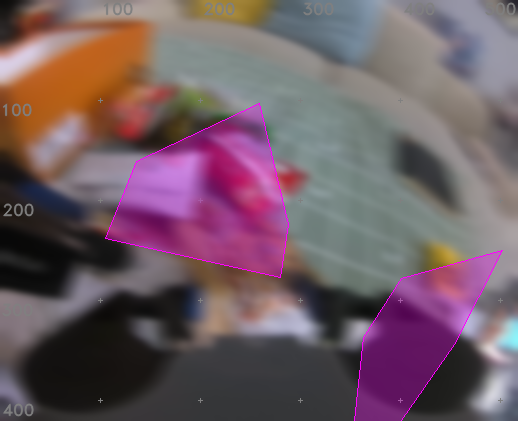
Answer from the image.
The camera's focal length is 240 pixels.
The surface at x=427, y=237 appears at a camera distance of 0.27 m.
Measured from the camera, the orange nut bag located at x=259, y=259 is 0.16 m away.
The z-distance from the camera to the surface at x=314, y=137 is 0.32 m.
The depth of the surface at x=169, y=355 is 0.05 m.
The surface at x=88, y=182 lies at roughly 0.17 m from the camera.
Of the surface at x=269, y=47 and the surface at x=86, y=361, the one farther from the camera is the surface at x=269, y=47.
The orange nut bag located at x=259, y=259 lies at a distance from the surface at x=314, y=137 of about 0.24 m.
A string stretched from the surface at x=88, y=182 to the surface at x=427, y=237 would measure 0.39 m.
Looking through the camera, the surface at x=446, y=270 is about 0.21 m away.
